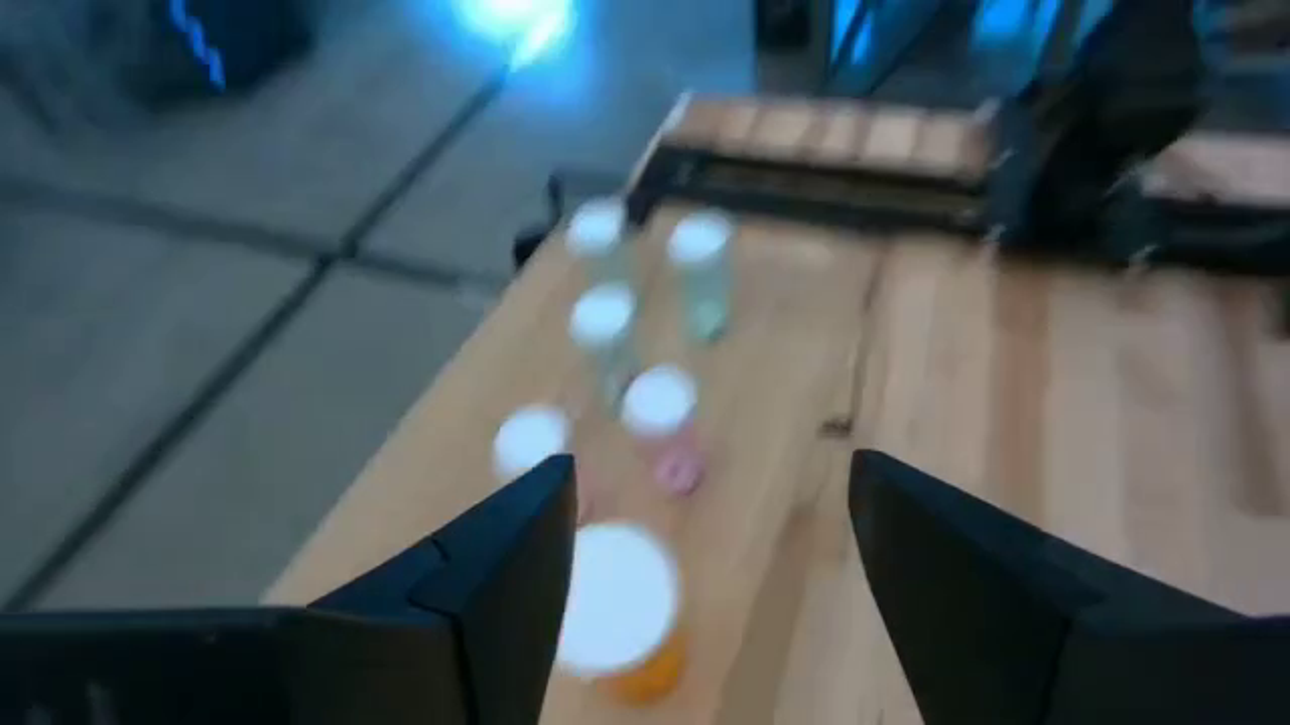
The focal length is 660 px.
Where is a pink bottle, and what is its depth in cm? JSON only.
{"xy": [660, 401], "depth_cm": 25.0}
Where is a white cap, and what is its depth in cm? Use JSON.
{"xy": [625, 581], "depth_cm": 20.3}
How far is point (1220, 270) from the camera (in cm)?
51.0
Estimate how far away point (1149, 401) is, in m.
0.448
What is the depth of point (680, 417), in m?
0.244
